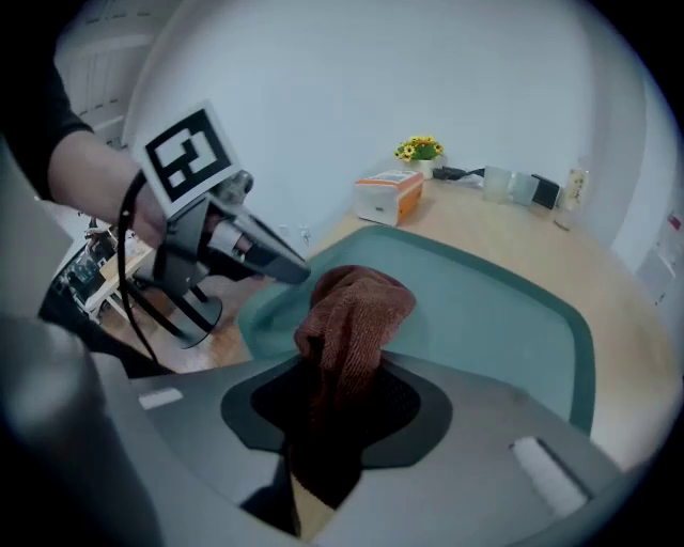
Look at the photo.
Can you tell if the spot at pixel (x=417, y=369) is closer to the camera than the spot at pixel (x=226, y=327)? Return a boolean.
true

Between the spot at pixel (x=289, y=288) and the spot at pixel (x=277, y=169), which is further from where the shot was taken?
The spot at pixel (x=277, y=169) is more distant.

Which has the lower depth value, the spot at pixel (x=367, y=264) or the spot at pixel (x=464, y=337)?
The spot at pixel (x=464, y=337) is closer to the camera.

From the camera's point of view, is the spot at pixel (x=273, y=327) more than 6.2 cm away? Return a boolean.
true

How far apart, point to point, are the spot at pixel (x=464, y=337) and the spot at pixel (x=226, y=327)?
150.3 cm or so.

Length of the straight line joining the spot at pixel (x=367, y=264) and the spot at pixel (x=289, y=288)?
Straight line: 10.3 cm.

